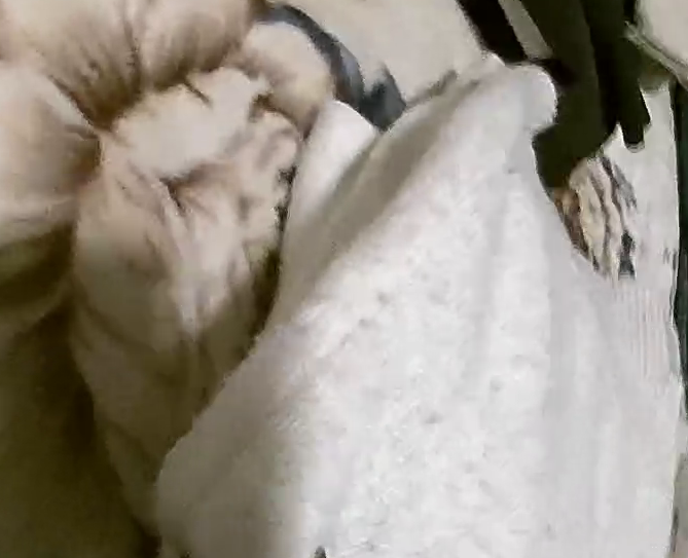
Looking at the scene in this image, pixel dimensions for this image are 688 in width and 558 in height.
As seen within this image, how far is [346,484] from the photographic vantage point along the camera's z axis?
12.7 cm

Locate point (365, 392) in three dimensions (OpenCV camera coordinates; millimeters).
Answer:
(5, 25, 135)

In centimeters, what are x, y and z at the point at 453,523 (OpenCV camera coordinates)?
(3.3, 6.8, 16.6)

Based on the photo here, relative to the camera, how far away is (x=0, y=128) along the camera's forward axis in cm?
12.1

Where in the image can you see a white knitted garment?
[459, 355]

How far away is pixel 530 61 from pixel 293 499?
0.270 meters

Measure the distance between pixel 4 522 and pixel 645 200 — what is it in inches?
21.80

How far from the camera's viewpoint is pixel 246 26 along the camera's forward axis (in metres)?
0.186

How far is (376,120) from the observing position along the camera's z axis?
234mm

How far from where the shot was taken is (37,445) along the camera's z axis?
119mm

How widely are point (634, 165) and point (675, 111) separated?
0.201 meters

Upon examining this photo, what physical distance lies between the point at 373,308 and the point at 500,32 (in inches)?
9.32

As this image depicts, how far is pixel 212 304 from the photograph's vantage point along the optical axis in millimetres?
152

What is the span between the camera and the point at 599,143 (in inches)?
12.76

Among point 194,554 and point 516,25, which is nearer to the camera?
point 194,554

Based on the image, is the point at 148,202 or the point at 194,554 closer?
the point at 194,554

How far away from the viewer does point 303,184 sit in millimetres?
183

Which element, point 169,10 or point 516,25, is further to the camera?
point 516,25
